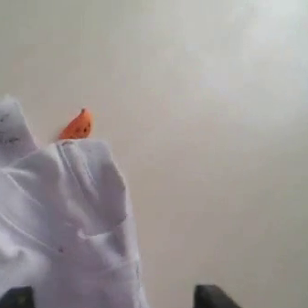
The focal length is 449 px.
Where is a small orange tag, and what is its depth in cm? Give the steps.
Location: (77, 124)
Edge pixels: (71, 121), (87, 137)
Size in the image = sqrt((87 - 71)^2 + (137 - 121)^2) = 23 px
True size ≈ 1.5 cm
Distance = focal length * true size / size in the image = 449 * 1.5 / 23 = 29.3 cm
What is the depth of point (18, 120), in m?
0.278
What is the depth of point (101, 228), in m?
0.282
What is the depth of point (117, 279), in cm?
27.8
